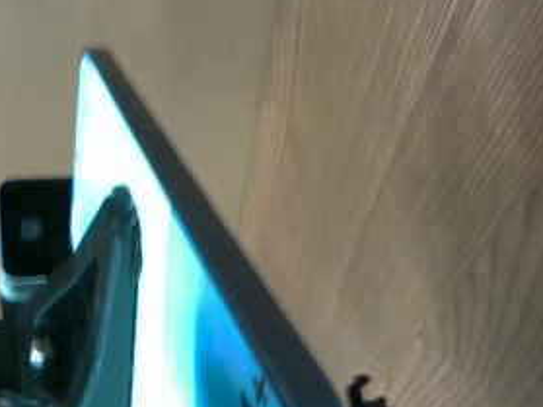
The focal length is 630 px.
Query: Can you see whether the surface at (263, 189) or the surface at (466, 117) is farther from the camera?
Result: The surface at (263, 189).
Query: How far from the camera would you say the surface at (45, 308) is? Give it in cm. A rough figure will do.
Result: Approx. 18 cm.
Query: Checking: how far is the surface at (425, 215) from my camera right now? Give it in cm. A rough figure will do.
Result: Approx. 45 cm.
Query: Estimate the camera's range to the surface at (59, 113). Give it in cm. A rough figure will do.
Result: Approx. 49 cm.
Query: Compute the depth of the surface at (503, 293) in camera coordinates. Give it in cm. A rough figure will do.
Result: Approx. 40 cm.
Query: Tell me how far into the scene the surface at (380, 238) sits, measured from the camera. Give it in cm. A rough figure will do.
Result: Approx. 51 cm.
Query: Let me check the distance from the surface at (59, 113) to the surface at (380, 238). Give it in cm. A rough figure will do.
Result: Approx. 27 cm.
